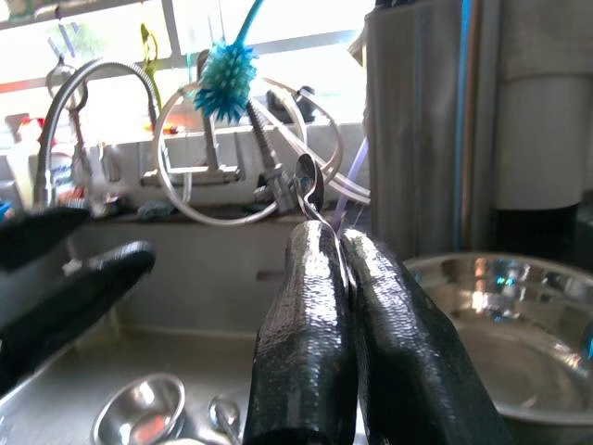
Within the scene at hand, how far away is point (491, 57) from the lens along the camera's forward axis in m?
0.279

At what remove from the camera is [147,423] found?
1.637 feet

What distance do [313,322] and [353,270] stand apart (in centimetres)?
2.3

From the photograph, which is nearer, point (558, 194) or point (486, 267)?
point (486, 267)

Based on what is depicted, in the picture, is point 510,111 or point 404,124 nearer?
point 404,124

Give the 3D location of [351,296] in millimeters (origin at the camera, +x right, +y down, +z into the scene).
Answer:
(11, 16, 74)

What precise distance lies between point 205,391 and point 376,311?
57.6cm

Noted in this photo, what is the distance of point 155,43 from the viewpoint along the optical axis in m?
0.614

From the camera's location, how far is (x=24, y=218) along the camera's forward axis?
202 millimetres

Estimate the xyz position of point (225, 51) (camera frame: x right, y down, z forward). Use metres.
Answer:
(-0.079, -0.184, 0.413)

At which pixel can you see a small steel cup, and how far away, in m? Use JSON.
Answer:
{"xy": [140, 413], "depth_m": 0.511}

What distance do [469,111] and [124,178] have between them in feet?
2.040

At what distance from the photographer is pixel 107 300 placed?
0.177 m

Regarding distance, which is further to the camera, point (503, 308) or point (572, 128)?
point (572, 128)

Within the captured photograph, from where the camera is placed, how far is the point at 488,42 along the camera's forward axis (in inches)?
10.84

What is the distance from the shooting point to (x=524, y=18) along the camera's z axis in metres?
0.351

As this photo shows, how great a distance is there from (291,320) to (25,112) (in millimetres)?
830

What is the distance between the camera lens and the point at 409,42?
29.4 cm
